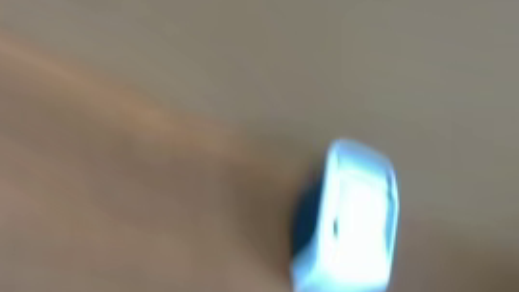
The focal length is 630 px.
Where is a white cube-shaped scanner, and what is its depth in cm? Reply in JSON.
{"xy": [344, 231], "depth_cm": 58.5}
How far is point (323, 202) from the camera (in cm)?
58.3
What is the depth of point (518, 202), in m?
0.745
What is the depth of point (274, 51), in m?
0.573
